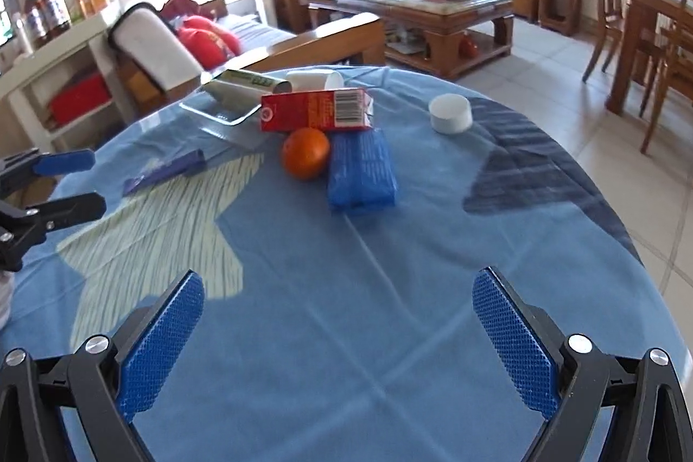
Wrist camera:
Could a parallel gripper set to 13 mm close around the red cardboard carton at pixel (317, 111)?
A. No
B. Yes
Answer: A. No
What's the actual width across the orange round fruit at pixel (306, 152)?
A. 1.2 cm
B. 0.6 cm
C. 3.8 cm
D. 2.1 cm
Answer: C. 3.8 cm
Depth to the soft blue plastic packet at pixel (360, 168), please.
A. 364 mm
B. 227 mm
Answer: B. 227 mm
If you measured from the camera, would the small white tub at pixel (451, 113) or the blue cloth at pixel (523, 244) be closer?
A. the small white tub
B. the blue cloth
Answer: B. the blue cloth
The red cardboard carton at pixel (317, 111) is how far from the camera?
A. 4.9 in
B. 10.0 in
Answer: B. 10.0 in
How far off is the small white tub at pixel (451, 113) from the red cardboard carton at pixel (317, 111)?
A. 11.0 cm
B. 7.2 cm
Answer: A. 11.0 cm
